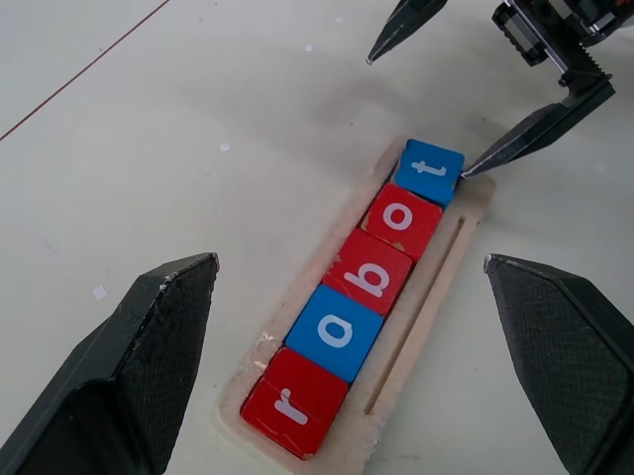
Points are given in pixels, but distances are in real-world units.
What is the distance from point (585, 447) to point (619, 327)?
0.02 meters

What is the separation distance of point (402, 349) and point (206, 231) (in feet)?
0.33

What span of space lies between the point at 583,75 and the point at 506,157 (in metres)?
0.05

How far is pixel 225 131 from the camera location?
0.20 meters

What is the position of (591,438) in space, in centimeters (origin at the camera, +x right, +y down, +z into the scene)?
(4.6, 3.3, 6.3)

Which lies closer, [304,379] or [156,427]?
[156,427]

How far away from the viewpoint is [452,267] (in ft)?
0.59

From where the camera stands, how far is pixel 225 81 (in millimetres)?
219

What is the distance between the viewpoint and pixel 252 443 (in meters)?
0.14

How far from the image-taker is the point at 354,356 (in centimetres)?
15.2

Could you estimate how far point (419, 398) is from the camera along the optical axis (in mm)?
156

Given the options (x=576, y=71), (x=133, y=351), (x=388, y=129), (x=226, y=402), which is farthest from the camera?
(x=388, y=129)

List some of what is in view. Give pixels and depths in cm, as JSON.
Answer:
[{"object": "wooden tray", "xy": [448, 261], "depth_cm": 18.0}]

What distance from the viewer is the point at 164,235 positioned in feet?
0.58

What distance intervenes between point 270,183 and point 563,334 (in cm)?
14.6

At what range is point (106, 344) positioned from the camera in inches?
2.43

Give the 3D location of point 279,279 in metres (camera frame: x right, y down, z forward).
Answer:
(-0.015, 0.018, 0.171)

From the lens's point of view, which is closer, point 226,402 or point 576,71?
point 226,402
